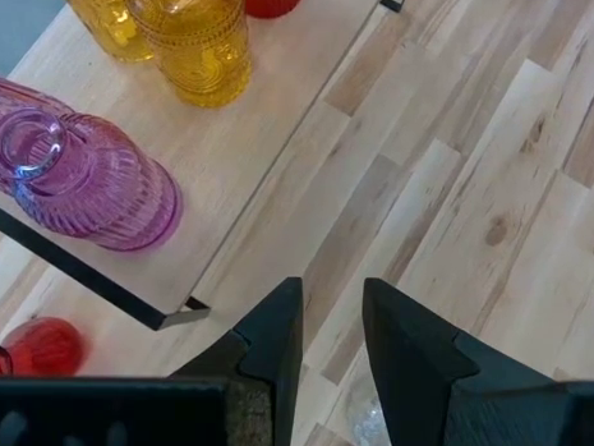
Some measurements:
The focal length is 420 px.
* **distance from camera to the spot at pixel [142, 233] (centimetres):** 24.0
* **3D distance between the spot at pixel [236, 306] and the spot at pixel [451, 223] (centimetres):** 24.2
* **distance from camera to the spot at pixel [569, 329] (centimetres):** 42.4
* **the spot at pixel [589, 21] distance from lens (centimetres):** 48.6
